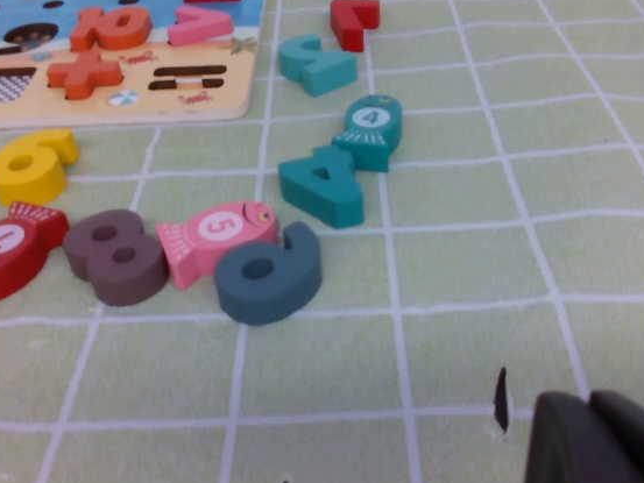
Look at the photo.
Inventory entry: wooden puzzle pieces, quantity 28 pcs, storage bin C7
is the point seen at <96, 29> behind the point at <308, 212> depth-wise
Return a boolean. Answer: True
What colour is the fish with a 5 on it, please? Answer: Pink
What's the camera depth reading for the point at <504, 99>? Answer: 31.6 centimeters.
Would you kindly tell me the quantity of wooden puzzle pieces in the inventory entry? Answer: 28 pcs
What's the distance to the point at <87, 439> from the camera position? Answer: 18.8 centimeters.
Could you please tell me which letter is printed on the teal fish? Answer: The teal fish has the number 4 printed on it, not a letter.
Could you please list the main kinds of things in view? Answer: Toy numbers, toy fish, a puzzle board, tiles
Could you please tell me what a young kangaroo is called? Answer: A joey
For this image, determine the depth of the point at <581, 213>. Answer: 25.4 centimeters.
